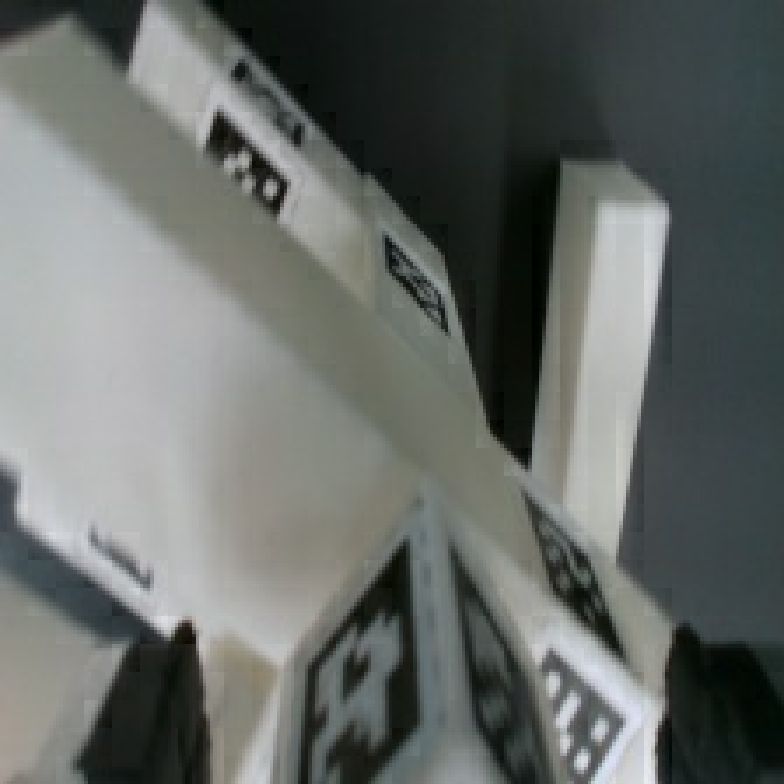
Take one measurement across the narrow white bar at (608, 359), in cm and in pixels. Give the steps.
Actual size ≈ 3.3 cm
Edges: (543, 352), (644, 363)
Size in pixels = √((644 - 543)² + (363 - 352)²) = 102 px
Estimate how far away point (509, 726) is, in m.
0.067
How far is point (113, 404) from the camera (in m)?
0.080
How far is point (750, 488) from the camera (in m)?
0.217
